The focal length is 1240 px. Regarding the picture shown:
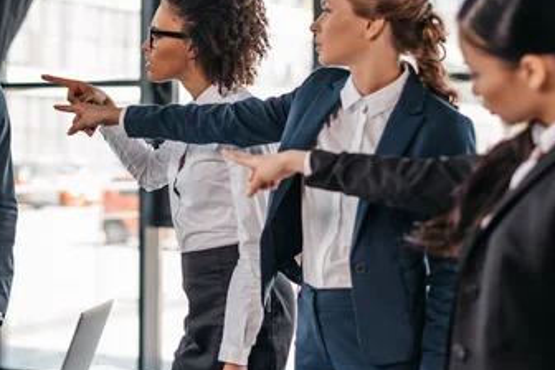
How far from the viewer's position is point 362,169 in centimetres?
197

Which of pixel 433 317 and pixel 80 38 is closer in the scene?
pixel 433 317

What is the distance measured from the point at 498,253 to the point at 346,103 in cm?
83

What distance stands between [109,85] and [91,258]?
88 cm

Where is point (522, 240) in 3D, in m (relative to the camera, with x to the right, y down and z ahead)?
(0.29, 0.07, 1.52)

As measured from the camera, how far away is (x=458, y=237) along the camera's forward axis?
5.57 ft

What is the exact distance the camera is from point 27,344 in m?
6.39

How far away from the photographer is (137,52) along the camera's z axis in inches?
237

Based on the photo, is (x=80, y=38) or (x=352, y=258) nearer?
(x=352, y=258)

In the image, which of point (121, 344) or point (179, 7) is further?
point (121, 344)

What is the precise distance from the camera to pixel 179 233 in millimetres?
2857

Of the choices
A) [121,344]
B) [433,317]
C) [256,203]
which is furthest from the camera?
[121,344]

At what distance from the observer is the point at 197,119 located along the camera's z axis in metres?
2.62

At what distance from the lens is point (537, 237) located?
4.91 ft

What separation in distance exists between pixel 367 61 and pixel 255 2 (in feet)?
2.19

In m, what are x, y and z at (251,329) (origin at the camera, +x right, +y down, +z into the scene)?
(-0.05, 0.30, 2.59)

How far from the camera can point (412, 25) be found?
228cm

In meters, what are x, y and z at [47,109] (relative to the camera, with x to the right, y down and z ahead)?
(-1.19, -0.39, 6.35)

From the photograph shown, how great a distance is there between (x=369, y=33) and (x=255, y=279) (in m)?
0.61

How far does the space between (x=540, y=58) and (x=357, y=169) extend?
496 millimetres

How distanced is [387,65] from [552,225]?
0.85m

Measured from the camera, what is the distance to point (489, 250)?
1555 millimetres

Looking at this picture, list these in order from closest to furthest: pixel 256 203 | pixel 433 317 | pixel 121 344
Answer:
pixel 433 317 → pixel 256 203 → pixel 121 344
